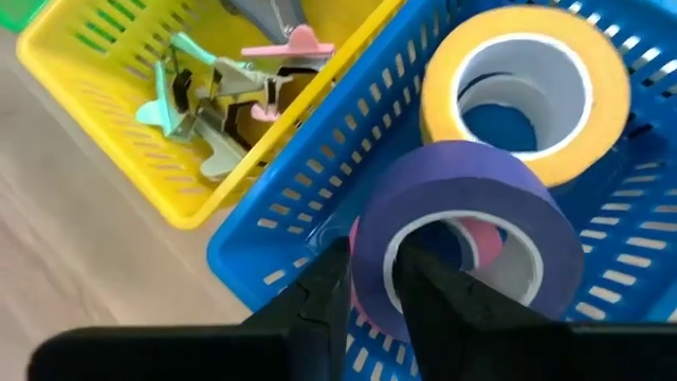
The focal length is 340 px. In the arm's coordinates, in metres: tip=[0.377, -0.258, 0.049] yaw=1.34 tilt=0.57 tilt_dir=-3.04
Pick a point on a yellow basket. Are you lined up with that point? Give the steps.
Yellow basket: at (128, 159)
Where the gripper would land: (378, 248)
Offset right in the image ≈ -0.089 m
Offset up in the image ≈ 0.032 m
Image right, in the arm's axes = (cos(yaw), sin(yaw)) = (cos(1.34), sin(1.34)) = (0.229, 0.973)
Image up, in the arm's axes = (-sin(yaw), cos(yaw)) = (-0.973, 0.229)
Move = offset right × image right + offset up × image up = -0.089 × (0.229, 0.973) + 0.032 × (-0.973, 0.229) = (-0.052, -0.079) m
New position = tip + move = (0.377, -0.258) + (-0.052, -0.079) = (0.325, -0.337) m
Distance to move = √((-0.052)² + (-0.079)²) = 0.095 m
Lined up (within 0.02 m)? 0.095 ≥ 0.02, so no
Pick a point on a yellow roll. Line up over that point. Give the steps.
Yellow roll: at (508, 73)
Where the gripper would land: (378, 248)
Offset right in the image ≈ 0.046 m
Offset up in the image ≈ 0.061 m
Image right, in the arm's axes = (cos(yaw), sin(yaw)) = (cos(1.34), sin(1.34)) = (0.229, 0.973)
Image up, in the arm's axes = (-sin(yaw), cos(yaw)) = (-0.973, 0.229)
Move = offset right × image right + offset up × image up = 0.046 × (0.229, 0.973) + 0.061 × (-0.973, 0.229) = (-0.049, 0.059) m
New position = tip + move = (0.377, -0.258) + (-0.049, 0.059) = (0.328, -0.199) m
Distance to move = √((-0.049)² + 0.059²) = 0.077 m
Lined up before moving (within 0.02 m)? 0.077 ≥ 0.02, so no
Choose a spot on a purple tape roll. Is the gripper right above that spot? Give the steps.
Purple tape roll: at (477, 201)
Where the gripper would land: (378, 248)
Offset right in the image ≈ 0.027 m
Offset up in the image ≈ 0.012 m
Image right, in the arm's axes = (cos(yaw), sin(yaw)) = (cos(1.34), sin(1.34)) = (0.229, 0.973)
Image up, in the arm's axes = (-sin(yaw), cos(yaw)) = (-0.973, 0.229)
Move = offset right × image right + offset up × image up = 0.027 × (0.229, 0.973) + 0.012 × (-0.973, 0.229) = (-0.005, 0.029) m
New position = tip + move = (0.377, -0.258) + (-0.005, 0.029) = (0.372, -0.229) m
Distance to move = √((-0.005)² + 0.029²) = 0.029 m
Lined up (within 0.02 m)? 0.029 ≥ 0.02, so no
